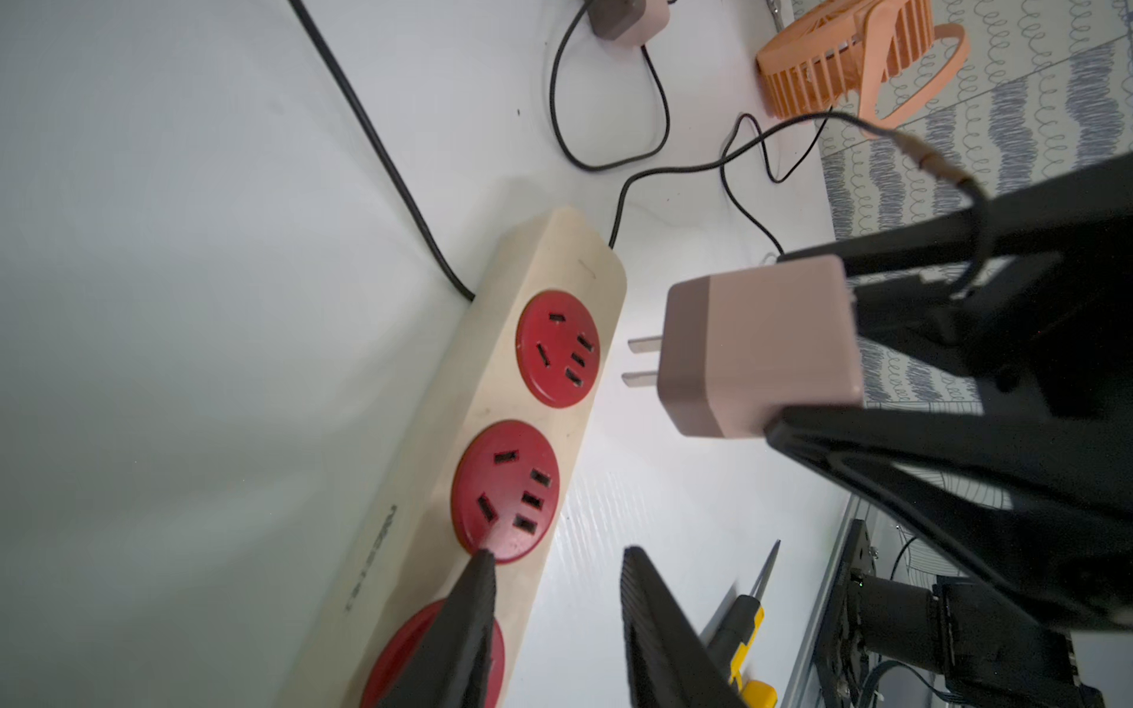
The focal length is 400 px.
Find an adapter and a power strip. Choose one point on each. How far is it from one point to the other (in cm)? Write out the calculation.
Adapter: pixel (757, 343), depth ≈ 10.8 cm
Power strip: pixel (556, 271), depth ≈ 13.1 cm
Gap in the image plane ≈ 5.9 cm
Depth gap = 13.1 - 10.8 = 2.3 cm
Total distance = √(gap in the image plane² + depth gap²) = √(5.9² + 2.3²) = 6.3 cm
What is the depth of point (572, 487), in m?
0.165
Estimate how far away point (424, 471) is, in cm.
10.2
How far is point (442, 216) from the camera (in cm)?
13.7
